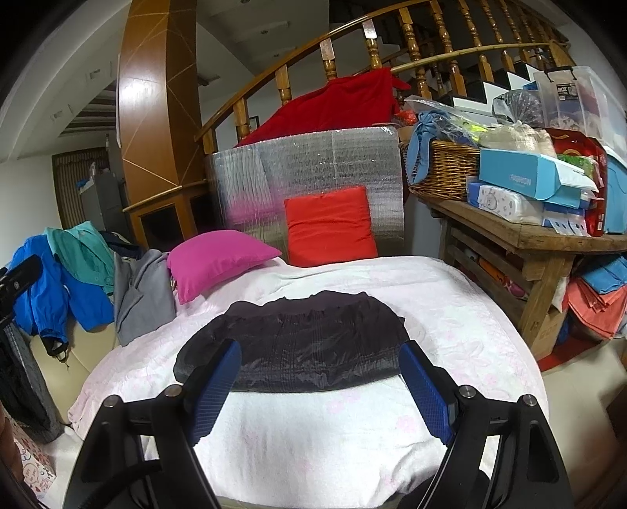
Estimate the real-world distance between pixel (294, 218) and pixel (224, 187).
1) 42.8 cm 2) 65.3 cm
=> 1) 42.8 cm
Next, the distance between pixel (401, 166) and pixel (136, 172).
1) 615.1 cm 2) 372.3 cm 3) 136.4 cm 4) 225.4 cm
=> 3) 136.4 cm
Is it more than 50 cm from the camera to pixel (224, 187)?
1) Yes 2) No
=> 1) Yes
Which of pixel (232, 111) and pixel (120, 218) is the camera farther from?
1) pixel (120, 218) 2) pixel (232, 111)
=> 1) pixel (120, 218)
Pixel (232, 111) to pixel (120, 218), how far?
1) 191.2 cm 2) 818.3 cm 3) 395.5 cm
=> 3) 395.5 cm
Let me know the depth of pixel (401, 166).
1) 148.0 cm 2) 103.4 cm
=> 2) 103.4 cm
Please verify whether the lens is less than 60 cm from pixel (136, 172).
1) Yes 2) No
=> 2) No
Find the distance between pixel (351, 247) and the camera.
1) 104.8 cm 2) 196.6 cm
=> 1) 104.8 cm
